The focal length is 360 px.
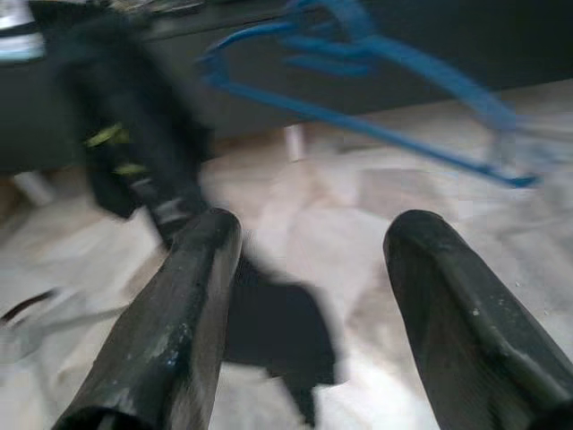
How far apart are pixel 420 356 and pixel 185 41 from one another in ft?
3.202

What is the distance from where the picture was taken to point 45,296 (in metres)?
0.974

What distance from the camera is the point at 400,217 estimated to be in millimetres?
98

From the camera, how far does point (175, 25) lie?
0.879 m

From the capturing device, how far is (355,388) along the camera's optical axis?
2.465ft

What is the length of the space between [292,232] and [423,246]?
0.973 meters

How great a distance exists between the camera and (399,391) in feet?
2.417

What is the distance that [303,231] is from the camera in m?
1.046

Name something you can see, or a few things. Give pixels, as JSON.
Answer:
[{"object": "blue hanger", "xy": [376, 62]}]

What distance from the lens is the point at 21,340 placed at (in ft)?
3.042

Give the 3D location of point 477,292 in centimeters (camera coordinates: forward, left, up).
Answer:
(6.4, -3.4, -1.3)

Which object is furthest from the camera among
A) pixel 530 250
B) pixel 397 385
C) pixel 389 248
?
pixel 530 250

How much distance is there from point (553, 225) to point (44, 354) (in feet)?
4.461

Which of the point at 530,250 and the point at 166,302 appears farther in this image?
the point at 530,250

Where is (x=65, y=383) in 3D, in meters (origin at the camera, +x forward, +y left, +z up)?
(0.833, 0.520, -0.390)

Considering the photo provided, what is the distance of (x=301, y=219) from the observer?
3.543 feet

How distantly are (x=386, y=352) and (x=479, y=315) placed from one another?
0.808 meters

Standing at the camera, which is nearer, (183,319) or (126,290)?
(183,319)
